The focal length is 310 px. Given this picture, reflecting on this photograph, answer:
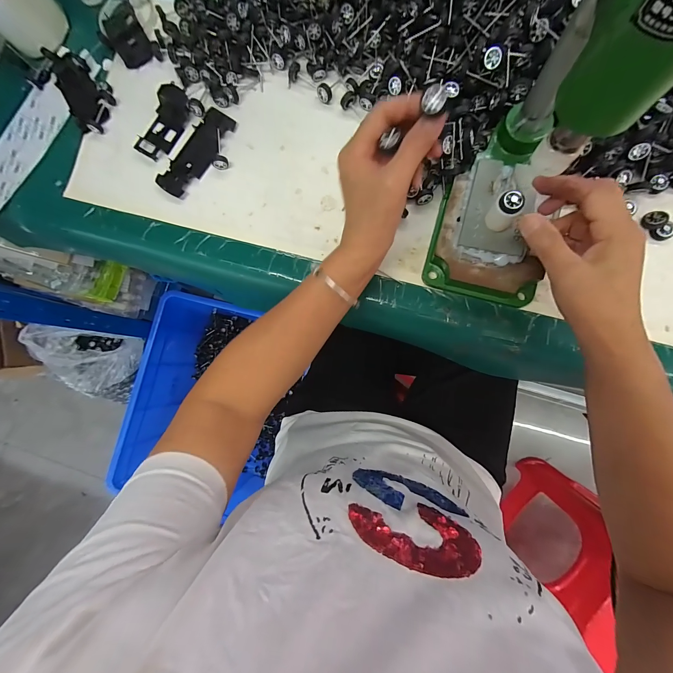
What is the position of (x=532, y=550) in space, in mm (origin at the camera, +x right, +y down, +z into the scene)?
(645, 704, 1004)

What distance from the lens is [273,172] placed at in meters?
0.39

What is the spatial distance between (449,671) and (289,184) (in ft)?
1.45

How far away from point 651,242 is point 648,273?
0.03 meters

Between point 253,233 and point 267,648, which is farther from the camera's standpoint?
point 253,233

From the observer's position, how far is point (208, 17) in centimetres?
40.3

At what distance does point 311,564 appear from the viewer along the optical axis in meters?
0.19

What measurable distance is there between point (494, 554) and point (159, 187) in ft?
1.72

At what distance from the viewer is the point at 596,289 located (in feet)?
0.76

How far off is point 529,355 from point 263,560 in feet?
1.08

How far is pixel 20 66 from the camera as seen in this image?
0.45 metres

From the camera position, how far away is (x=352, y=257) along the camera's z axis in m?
0.27

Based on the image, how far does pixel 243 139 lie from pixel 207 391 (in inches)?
13.00

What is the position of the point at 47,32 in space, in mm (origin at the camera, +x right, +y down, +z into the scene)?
(-412, -433, 436)

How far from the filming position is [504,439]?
53.4cm

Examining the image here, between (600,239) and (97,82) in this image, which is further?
(97,82)

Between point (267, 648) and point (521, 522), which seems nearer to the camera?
point (267, 648)

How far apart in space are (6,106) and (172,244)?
36.2 cm

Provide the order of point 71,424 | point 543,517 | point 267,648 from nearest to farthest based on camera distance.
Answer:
point 267,648 < point 543,517 < point 71,424

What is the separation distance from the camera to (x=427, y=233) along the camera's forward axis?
0.35 m

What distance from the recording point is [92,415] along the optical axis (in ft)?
4.37

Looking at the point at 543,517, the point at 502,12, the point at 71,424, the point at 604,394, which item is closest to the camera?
the point at 604,394

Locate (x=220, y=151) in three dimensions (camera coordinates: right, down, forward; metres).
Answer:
(-0.150, -0.239, 0.395)
